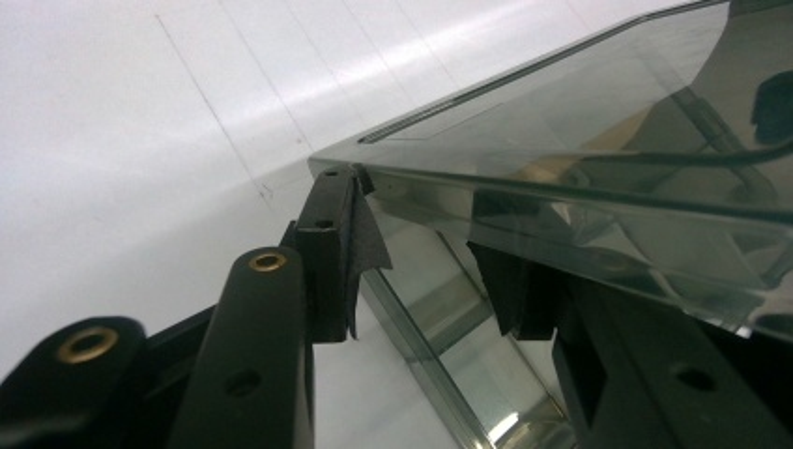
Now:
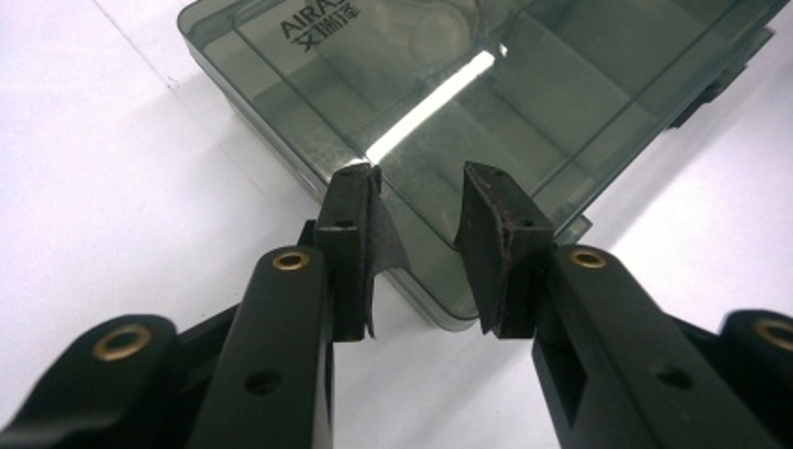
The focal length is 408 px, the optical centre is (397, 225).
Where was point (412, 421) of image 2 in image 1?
out of view
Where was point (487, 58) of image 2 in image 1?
hidden
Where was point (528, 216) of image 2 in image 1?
on the gripper
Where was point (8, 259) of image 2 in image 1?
hidden
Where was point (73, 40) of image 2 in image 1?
[166, 120]
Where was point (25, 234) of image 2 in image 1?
hidden
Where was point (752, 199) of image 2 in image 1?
hidden
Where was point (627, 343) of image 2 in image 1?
on the gripper
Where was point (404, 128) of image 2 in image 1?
hidden
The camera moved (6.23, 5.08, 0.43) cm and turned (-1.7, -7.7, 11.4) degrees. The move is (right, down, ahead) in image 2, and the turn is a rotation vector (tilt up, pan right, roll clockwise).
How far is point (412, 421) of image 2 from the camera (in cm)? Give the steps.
Match in image 1: out of view, so can't triangulate
Depth by eye ≈ 13.7 cm
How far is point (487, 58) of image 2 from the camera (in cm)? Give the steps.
Match in image 1: hidden, so can't triangulate
Depth by eye ≈ 14.3 cm
